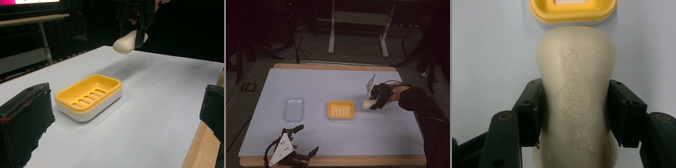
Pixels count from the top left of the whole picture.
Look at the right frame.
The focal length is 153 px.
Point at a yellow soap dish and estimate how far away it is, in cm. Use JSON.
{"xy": [573, 10], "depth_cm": 16.5}
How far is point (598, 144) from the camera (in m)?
0.070
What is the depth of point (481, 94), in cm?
20.1
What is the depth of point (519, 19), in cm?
19.2
